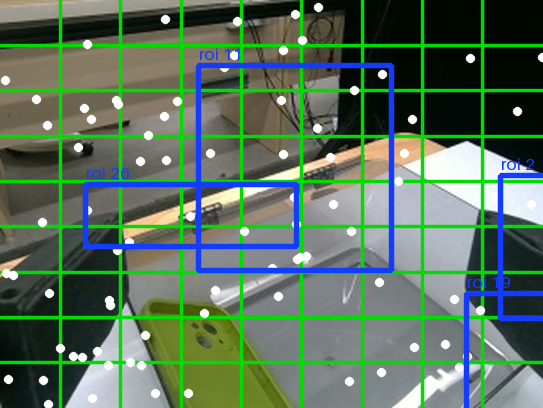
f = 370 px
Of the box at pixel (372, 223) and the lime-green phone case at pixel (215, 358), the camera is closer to the lime-green phone case.
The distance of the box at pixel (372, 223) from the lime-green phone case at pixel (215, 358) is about 19.7 centimeters.
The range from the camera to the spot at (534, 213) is 42.0 centimeters.
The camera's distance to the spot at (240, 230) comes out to 27.3 centimeters.
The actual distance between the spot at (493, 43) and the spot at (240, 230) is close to 119.5 centimeters.
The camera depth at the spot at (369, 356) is 27.3 centimeters.
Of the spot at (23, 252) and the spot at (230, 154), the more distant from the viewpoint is the spot at (230, 154).
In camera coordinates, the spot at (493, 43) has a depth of 111.8 centimeters.
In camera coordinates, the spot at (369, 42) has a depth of 128.1 centimeters.
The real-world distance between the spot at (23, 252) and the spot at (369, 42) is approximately 140.6 centimeters.
